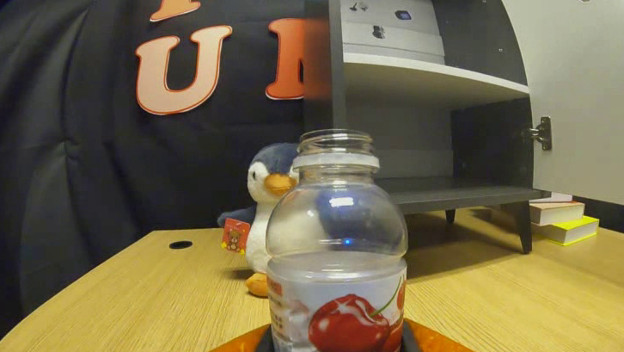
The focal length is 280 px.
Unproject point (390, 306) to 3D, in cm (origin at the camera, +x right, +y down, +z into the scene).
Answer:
(3.0, 5.7, 9.2)

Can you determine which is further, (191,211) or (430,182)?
(191,211)

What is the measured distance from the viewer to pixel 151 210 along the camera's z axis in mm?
717

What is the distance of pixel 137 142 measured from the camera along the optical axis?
0.702 metres

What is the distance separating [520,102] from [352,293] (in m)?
0.495

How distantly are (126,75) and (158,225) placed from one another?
0.551 m

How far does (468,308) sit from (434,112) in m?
0.498

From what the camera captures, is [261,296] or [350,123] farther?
[350,123]

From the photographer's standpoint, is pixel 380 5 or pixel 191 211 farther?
pixel 191 211

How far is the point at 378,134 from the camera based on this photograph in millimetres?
578

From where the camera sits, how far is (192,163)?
710 millimetres

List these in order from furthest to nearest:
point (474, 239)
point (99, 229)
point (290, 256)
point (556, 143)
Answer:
point (99, 229)
point (474, 239)
point (556, 143)
point (290, 256)

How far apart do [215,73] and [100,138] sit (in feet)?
1.421

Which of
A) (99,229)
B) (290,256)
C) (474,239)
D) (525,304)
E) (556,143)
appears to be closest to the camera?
(290,256)

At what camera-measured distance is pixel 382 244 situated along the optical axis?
0.328 ft

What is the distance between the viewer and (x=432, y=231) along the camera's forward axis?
22.73 inches

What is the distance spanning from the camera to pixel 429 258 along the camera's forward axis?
0.429 m

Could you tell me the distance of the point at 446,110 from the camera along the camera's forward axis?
59.6cm

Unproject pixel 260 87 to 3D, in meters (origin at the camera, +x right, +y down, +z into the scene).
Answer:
(-0.144, -0.276, 0.711)

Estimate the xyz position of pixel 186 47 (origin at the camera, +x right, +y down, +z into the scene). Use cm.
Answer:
(-38.4, -44.7, 68.9)

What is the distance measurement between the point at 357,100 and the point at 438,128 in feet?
0.732

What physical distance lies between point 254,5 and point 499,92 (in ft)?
2.475

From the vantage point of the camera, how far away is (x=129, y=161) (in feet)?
2.296
